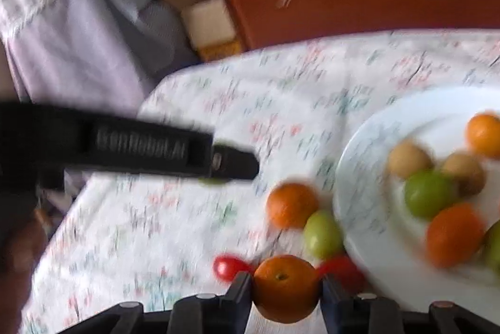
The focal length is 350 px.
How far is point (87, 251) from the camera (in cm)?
26.7
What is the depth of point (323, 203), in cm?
23.2
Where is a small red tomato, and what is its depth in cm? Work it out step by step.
Location: (227, 265)
Endpoints: (214, 273), (244, 260)
Span in pixels = sqrt((244 - 214)**2 + (273 - 260)**2) = 33 px
True span ~ 2.0 cm
Depth = focal length * true span / span in pixels = 350 * 2.0 / 33 = 21.2 cm
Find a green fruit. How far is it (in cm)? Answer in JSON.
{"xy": [429, 190], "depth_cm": 17.9}
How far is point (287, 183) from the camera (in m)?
0.22
